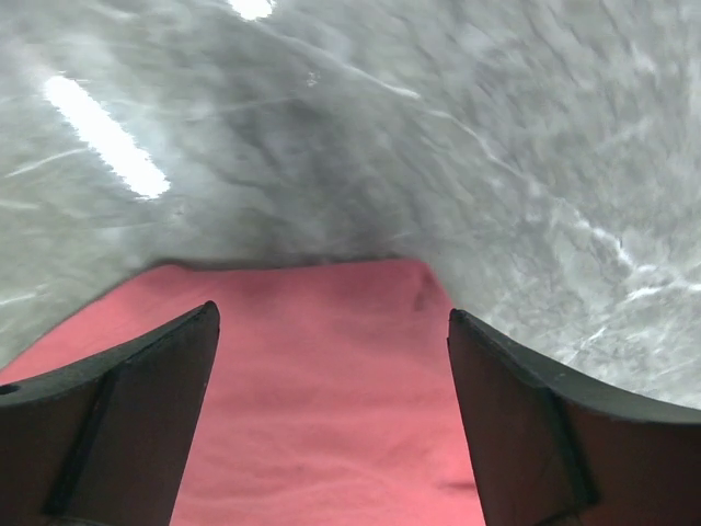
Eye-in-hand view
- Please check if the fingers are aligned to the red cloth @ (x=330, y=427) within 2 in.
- No.
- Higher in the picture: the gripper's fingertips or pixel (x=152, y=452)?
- The gripper's fingertips.
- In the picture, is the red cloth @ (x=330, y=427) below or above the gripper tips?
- Below.
